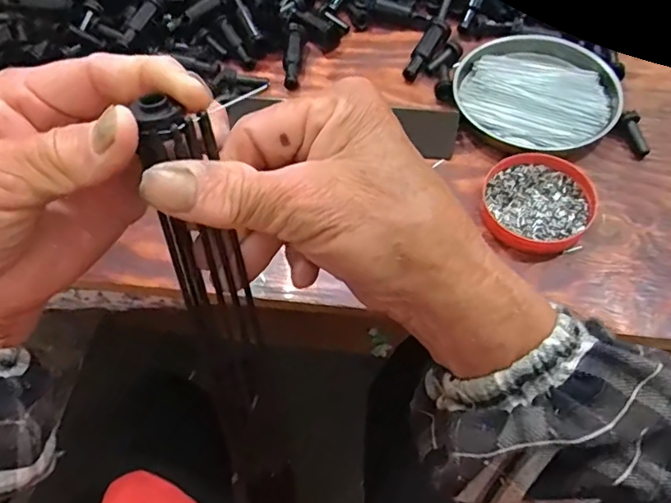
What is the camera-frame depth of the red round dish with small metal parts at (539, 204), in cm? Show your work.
Opposite edges: (481, 204), (597, 204)
Actual size across the line of sight ≈ 8.7 cm
Apparent size = 597 − 481 = 116 px
Focal length ≈ 530 px
Distance from the camera = focal length × actual size ÷ apparent size = 530 × 8.7 ÷ 116 = 39.8 cm
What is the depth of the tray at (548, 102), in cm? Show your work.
Opposite edges: (452, 92), (623, 92)
Actual size across the line of sight ≈ 14.8 cm
Apparent size = 623 − 452 = 171 px
Distance from the camera = focal length × actual size ÷ apparent size = 530 × 14.8 ÷ 171 = 45.9 cm
